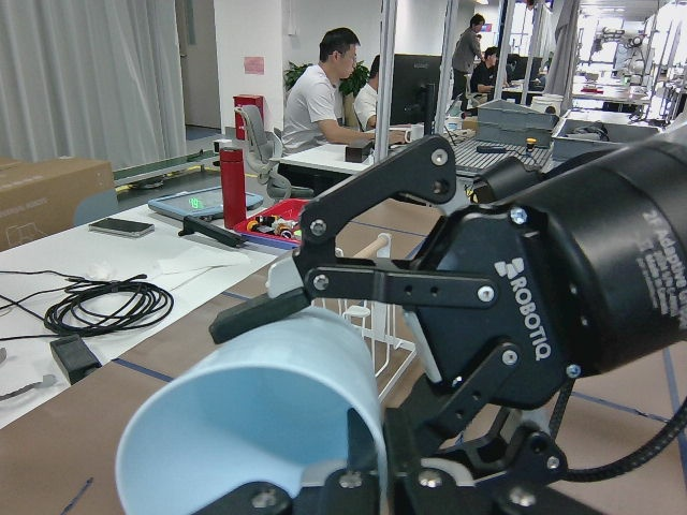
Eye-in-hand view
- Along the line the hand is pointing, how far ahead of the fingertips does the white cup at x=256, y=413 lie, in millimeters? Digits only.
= 37
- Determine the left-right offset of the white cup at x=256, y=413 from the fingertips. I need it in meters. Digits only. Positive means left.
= 0.049
